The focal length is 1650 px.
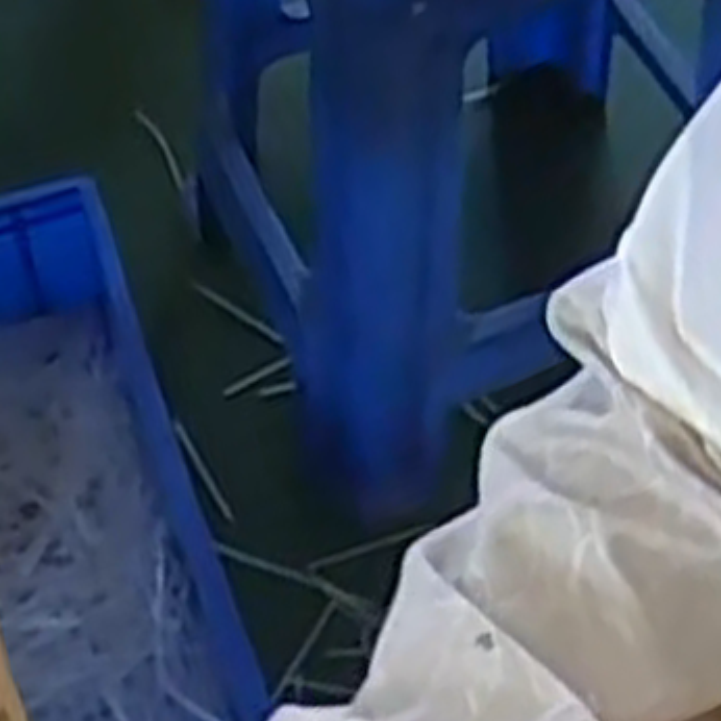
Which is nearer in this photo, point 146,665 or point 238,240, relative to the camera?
point 146,665

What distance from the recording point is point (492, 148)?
166.8cm

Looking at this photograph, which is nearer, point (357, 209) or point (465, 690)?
point (465, 690)

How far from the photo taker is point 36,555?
1272 millimetres

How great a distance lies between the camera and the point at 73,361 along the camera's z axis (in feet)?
4.587

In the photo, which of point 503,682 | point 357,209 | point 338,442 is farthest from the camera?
point 338,442

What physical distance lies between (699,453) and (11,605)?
2.941 ft

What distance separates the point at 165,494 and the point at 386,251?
26.1cm

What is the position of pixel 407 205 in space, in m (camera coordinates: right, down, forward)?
(0.034, -0.113, 1.189)

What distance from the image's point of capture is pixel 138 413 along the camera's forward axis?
4.326 ft

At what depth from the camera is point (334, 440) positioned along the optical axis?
4.419ft

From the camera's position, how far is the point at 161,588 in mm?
1261

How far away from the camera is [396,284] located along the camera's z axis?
4.090 ft

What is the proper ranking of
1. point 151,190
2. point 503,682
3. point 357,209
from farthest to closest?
1. point 151,190
2. point 357,209
3. point 503,682

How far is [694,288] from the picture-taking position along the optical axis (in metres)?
0.422

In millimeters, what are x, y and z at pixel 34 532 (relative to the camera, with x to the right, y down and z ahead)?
(-253, 133, 1306)

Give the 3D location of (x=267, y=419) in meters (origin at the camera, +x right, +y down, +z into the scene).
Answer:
(-0.076, 0.049, 1.375)

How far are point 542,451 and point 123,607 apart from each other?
0.841 metres

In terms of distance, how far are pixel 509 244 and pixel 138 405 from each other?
482 mm

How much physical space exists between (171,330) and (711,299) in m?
1.031

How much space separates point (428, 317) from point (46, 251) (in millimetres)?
331

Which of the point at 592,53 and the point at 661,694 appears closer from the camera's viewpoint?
the point at 661,694

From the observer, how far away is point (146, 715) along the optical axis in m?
1.215
